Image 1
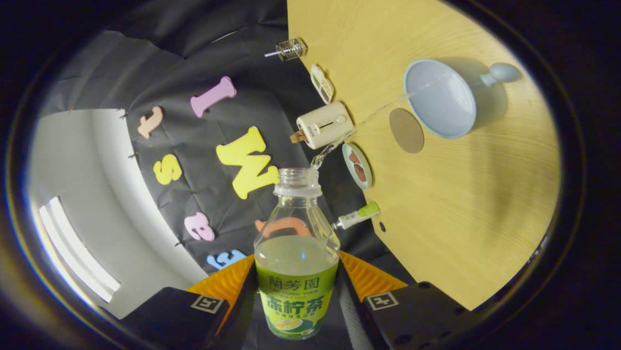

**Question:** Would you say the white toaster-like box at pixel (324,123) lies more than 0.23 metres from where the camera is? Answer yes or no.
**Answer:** yes

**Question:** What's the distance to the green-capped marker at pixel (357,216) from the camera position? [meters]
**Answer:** Looks like 0.680 metres.

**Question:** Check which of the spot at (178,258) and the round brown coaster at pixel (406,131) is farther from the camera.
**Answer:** The spot at (178,258) sits farther back.

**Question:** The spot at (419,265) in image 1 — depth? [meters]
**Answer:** I'd estimate 0.467 metres.

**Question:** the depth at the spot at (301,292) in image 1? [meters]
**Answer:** The depth is 0.086 metres.

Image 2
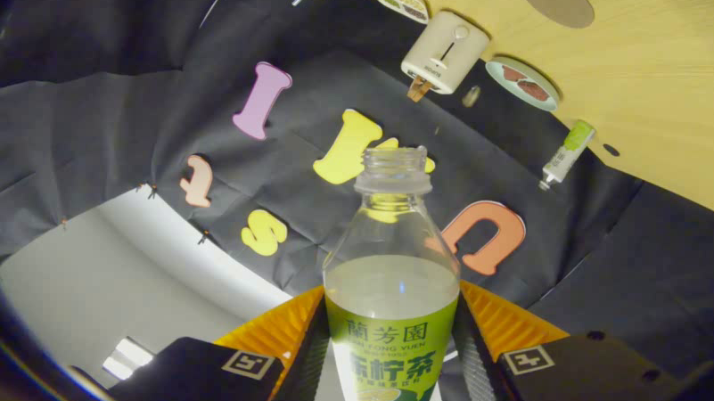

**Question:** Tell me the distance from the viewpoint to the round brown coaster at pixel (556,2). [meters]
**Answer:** 0.212 metres from the camera.

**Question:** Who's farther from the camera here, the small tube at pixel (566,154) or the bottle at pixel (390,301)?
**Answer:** The farther one is the small tube.

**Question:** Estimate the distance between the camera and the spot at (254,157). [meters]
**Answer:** Somewhere near 1.003 metres.

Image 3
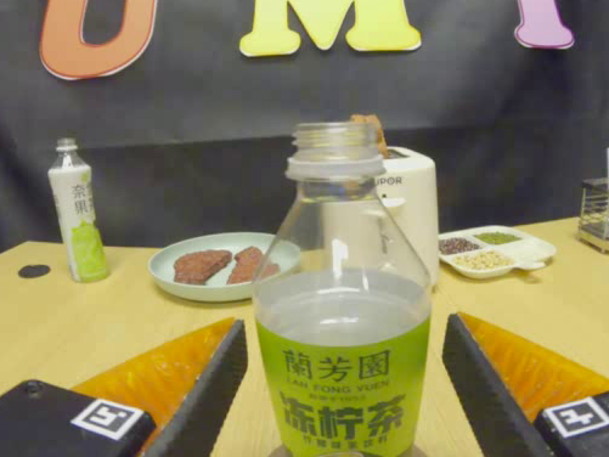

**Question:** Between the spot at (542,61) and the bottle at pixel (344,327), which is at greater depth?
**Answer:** The spot at (542,61) is further away.

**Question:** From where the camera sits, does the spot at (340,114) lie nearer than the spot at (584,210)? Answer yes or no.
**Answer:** no

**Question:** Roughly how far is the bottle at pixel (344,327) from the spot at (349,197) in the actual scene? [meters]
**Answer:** ~0.050 metres

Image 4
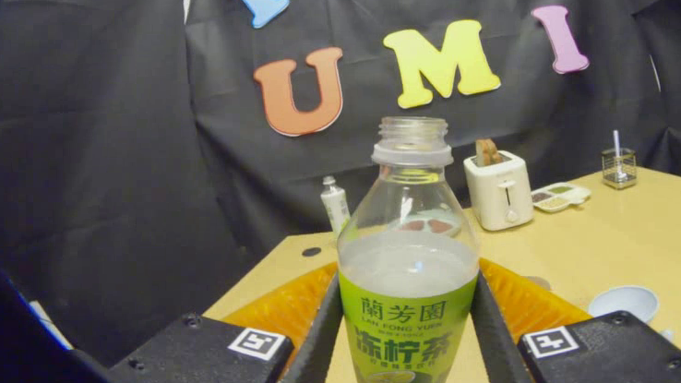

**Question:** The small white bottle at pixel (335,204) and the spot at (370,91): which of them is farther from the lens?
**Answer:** the spot at (370,91)

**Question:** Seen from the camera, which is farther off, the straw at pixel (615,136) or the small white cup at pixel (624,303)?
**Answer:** My answer is the straw.

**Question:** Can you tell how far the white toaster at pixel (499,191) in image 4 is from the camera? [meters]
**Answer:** It's 0.566 metres away.

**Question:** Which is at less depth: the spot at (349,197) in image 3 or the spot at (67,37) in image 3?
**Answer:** Should be the spot at (349,197) in image 3.

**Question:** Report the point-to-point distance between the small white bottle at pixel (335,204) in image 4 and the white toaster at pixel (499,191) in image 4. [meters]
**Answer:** Close to 0.381 metres.

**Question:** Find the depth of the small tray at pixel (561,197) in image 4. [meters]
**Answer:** 0.608 metres, roughly.

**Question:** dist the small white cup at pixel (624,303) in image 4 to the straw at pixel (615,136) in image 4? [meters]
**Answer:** Best guess: 0.708 metres.

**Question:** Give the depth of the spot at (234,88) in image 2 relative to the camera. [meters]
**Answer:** 0.921 metres from the camera.

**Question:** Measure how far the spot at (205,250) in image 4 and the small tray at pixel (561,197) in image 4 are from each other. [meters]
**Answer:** Roughly 1.053 metres.

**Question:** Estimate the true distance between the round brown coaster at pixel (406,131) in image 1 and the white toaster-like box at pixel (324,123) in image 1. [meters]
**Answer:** They're about 0.268 metres apart.

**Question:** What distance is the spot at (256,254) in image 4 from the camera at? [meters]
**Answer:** 1.050 metres from the camera.

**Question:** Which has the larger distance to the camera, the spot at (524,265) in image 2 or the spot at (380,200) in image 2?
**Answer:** The spot at (524,265) in image 2 is farther.

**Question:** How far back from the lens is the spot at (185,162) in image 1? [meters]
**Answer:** Maybe 0.873 metres.

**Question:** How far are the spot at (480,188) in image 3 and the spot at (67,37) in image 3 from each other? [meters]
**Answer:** Roughly 0.911 metres in a straight line.

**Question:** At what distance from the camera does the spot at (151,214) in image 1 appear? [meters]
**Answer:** That's 0.950 metres.

